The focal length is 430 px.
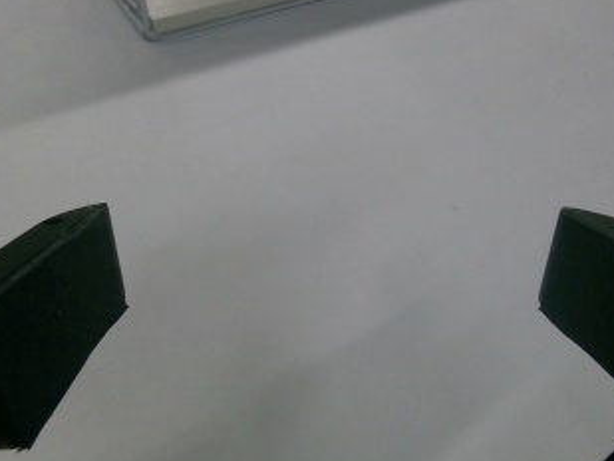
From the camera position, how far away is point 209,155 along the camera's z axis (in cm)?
21.1

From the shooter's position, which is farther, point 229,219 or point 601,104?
point 601,104

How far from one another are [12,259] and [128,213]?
0.122 metres

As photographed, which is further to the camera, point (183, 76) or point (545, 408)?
point (183, 76)

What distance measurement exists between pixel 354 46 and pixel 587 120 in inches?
5.71

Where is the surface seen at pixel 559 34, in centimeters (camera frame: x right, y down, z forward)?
(17.9, -13.9, 30.5)

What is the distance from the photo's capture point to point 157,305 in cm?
15.9

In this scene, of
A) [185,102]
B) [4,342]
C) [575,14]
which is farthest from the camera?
[575,14]

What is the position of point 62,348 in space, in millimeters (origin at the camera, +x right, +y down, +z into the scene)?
(-41, 20, 71)

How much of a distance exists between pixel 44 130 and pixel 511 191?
9.19 inches

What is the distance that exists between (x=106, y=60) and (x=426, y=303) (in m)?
0.231

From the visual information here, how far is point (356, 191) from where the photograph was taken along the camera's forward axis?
0.201m

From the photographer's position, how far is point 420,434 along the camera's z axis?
13.6 cm

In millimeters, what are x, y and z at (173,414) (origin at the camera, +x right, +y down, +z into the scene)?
(-42, 58, 136)

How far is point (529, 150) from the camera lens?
22.6 cm

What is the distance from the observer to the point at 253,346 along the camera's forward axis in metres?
0.151

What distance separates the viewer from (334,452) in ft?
0.433

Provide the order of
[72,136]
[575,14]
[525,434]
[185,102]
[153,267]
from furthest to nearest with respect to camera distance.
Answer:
[575,14] > [185,102] > [72,136] > [153,267] > [525,434]

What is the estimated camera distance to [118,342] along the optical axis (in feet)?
0.488

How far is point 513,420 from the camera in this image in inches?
5.53

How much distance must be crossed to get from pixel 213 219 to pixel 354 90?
0.122 meters

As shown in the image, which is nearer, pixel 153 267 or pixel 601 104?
pixel 153 267

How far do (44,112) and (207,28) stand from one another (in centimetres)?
11.9
